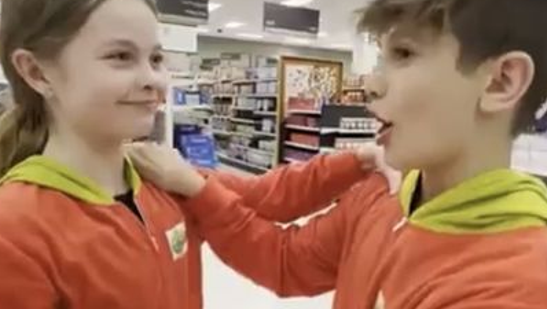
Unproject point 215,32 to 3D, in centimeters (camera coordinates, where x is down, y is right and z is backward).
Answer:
(-404, -194, -1890)

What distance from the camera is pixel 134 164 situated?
999 mm

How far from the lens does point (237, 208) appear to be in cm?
105

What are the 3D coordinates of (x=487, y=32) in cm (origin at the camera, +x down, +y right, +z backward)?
(-14, 25, -67)

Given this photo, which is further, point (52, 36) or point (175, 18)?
point (175, 18)

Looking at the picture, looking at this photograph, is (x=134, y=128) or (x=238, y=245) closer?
(x=134, y=128)

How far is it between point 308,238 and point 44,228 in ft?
1.59

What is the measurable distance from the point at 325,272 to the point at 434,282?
17.2 inches

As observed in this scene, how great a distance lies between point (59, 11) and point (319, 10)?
43.7 feet

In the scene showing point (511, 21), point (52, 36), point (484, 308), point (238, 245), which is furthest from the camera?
point (238, 245)

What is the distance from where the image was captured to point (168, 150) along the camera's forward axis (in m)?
1.08

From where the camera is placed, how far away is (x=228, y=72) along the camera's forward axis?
12.1 m

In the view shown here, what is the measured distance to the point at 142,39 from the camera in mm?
848

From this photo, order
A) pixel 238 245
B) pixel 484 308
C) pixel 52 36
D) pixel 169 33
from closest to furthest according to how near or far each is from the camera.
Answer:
pixel 484 308, pixel 52 36, pixel 238 245, pixel 169 33

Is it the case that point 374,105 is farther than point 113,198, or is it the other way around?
point 113,198

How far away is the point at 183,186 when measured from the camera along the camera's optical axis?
1.03 meters

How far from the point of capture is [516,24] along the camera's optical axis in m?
0.68

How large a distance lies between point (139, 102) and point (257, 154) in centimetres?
884

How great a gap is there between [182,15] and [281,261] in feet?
28.2

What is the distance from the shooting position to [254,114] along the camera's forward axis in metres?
10.0

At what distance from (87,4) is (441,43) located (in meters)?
0.49

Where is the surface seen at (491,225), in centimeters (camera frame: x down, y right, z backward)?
(8, 25, -63)

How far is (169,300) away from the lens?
0.88 m
